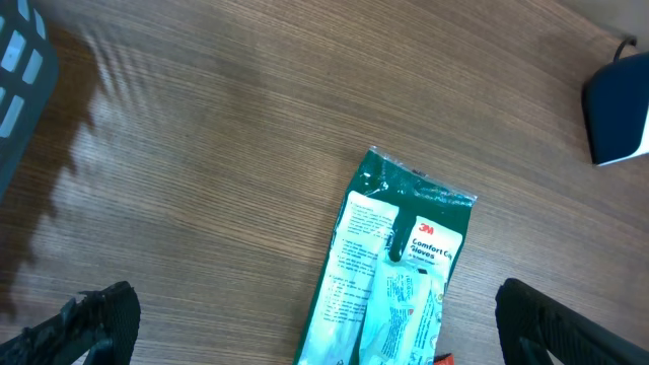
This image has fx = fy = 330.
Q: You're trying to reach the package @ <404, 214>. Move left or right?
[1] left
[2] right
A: 2
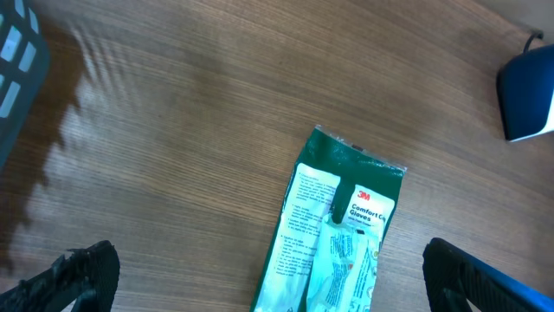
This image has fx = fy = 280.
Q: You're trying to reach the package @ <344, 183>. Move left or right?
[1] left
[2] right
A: 2
